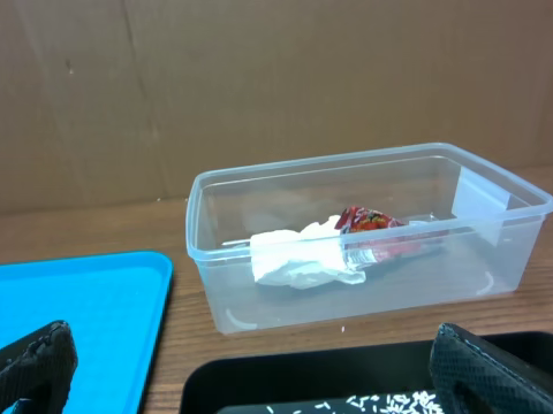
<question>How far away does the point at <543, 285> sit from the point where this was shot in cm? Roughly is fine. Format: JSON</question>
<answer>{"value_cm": 38}</answer>
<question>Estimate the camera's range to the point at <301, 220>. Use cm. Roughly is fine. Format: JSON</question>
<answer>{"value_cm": 50}</answer>
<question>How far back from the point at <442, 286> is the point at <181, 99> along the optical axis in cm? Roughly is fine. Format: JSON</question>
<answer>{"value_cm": 21}</answer>
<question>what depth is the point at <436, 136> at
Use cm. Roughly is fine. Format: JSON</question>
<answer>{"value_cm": 62}</answer>
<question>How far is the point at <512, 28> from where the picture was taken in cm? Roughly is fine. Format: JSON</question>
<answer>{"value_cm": 55}</answer>
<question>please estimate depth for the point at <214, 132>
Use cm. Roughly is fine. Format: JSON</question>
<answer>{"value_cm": 59}</answer>
